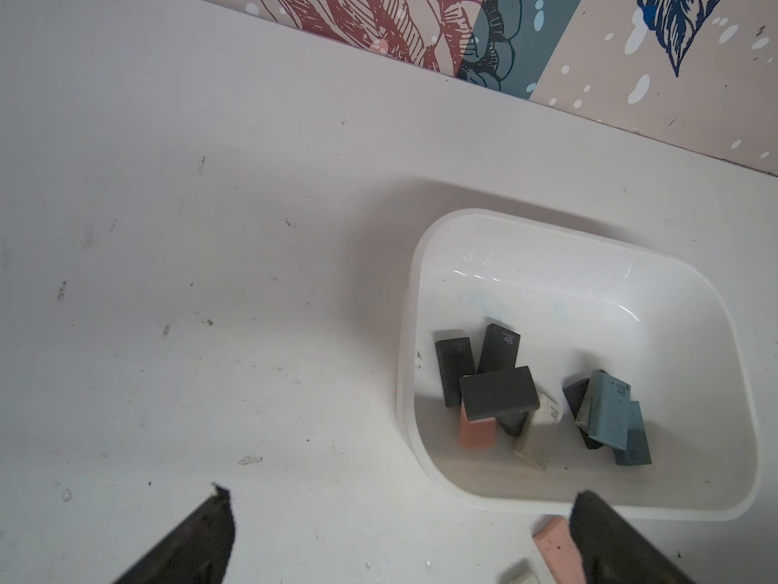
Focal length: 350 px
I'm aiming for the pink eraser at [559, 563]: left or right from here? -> Right
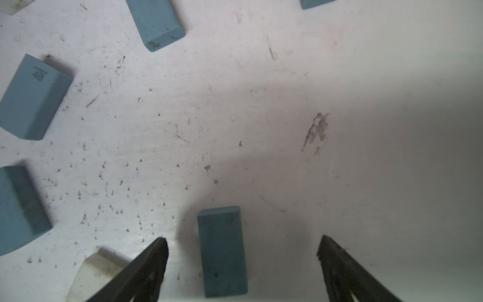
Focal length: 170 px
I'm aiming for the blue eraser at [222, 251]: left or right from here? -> Left
